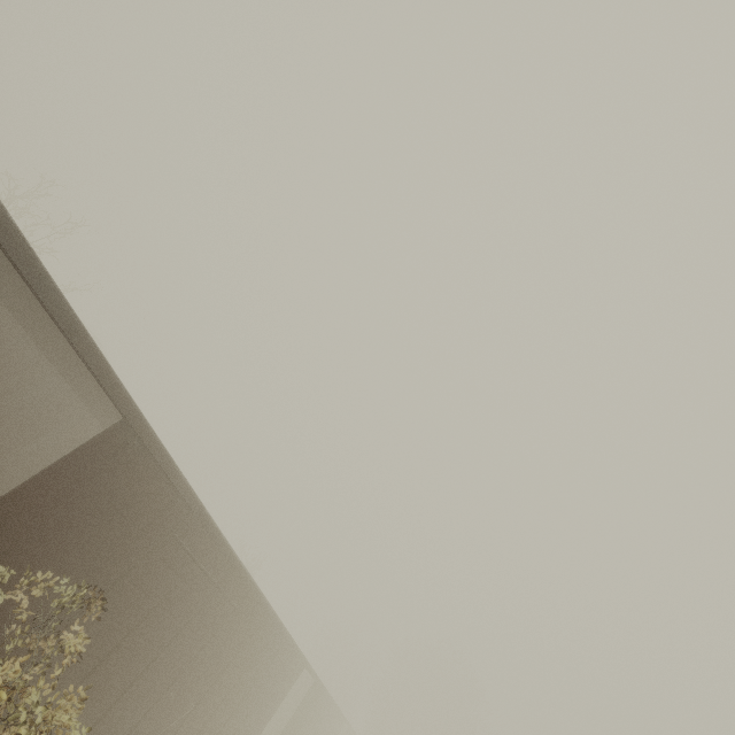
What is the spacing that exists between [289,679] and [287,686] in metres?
0.34

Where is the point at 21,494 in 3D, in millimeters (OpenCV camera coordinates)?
(-4048, 1484, 4297)

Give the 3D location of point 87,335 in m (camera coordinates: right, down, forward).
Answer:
(-3.38, -0.38, 4.44)

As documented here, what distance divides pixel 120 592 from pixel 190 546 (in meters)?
1.21

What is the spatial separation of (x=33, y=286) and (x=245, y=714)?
14.5 m

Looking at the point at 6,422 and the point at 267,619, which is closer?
the point at 6,422

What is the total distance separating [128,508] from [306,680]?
2360 centimetres

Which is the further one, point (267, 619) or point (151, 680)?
point (267, 619)

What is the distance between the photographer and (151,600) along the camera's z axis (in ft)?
21.7

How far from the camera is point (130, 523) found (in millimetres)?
5656

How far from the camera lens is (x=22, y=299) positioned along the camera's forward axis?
5.85 meters

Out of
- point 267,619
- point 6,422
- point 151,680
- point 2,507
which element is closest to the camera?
point 2,507

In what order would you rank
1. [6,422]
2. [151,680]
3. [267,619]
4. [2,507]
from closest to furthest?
[2,507], [6,422], [151,680], [267,619]

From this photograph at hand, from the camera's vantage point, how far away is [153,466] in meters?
5.63

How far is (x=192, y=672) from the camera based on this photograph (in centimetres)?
851

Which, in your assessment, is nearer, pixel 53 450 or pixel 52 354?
pixel 52 354

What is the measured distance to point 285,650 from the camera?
12586 millimetres

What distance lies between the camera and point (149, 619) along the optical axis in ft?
22.2

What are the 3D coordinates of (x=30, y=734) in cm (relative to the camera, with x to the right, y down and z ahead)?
(-266, 290, 290)

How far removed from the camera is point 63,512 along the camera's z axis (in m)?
4.77

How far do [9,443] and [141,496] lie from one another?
137 inches
